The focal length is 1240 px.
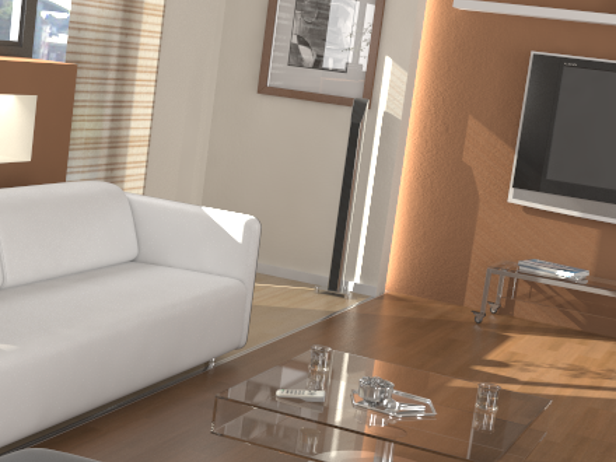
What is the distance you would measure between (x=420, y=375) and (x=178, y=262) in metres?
1.50

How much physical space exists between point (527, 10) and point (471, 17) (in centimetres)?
42

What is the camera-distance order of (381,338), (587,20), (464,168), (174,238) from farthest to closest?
(464,168) → (587,20) → (381,338) → (174,238)

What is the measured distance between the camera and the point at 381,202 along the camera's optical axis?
745cm

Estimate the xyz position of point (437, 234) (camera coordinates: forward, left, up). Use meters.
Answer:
(7.60, -0.78, -0.02)

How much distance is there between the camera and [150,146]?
7125 mm

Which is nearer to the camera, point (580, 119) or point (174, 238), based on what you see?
point (174, 238)

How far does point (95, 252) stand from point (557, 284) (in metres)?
2.81

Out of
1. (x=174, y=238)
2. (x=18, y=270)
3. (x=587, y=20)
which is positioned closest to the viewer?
(x=18, y=270)

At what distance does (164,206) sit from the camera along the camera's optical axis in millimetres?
5602

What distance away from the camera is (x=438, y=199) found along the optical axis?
24.9 ft

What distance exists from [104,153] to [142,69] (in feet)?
1.82

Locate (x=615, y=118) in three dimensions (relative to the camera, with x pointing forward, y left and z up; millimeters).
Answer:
(7077, -1714, 631)

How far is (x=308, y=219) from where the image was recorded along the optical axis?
7.63 metres

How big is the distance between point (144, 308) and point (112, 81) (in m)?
2.24

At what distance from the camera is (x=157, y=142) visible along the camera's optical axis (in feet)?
23.6

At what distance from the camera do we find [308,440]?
4.01m

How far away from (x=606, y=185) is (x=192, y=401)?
3239 mm

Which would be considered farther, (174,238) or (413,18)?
(413,18)

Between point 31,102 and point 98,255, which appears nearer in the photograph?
point 98,255

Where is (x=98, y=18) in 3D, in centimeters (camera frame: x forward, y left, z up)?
(633, 108, 109)

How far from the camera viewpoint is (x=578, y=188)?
23.6 feet

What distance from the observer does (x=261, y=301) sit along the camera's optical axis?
22.7 ft
